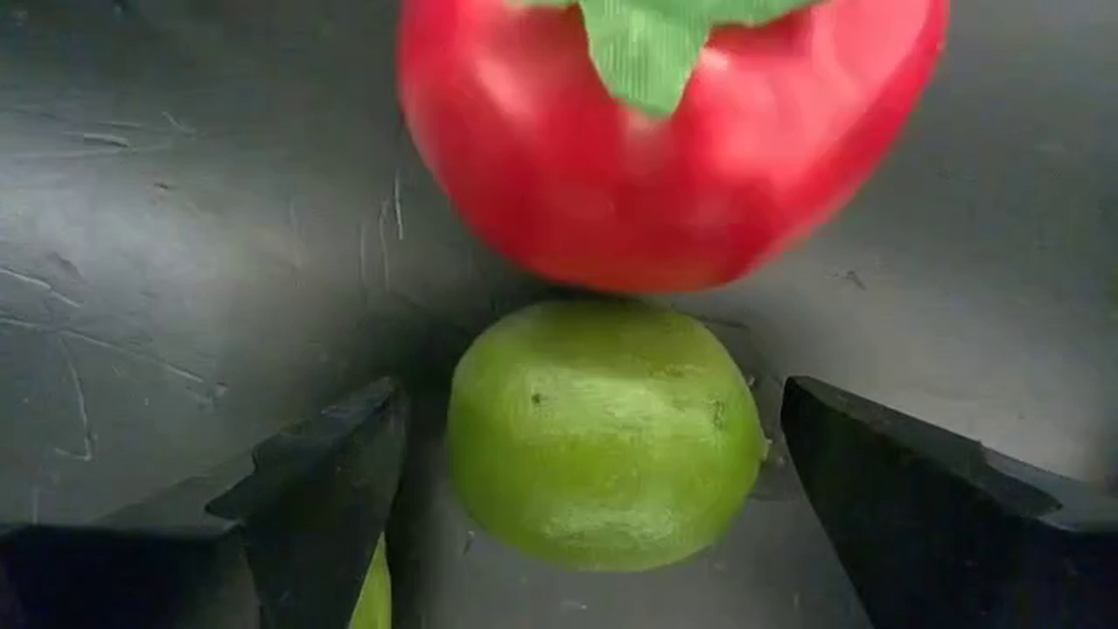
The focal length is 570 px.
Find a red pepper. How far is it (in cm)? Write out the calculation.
Position in the image: (638, 194)
Endpoints: (418, 145), (888, 145)
Size in pixels = 888 − 418 = 470 px
Actual size ≈ 5.8 cm
Depth = focal length × actual size ÷ size in pixels = 570 × 5.8 ÷ 470 = 7.0 cm
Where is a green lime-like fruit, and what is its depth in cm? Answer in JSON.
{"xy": [607, 437], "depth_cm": 8.6}
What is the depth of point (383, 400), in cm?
9.3
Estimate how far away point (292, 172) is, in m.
0.12
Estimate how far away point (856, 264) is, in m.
0.12
